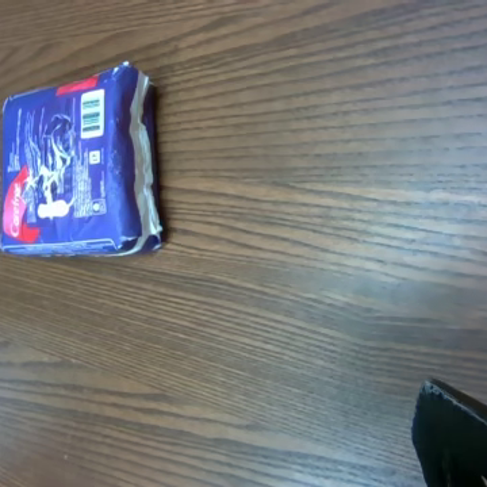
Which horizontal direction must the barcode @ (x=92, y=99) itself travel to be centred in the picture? Right
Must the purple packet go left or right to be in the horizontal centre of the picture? Right
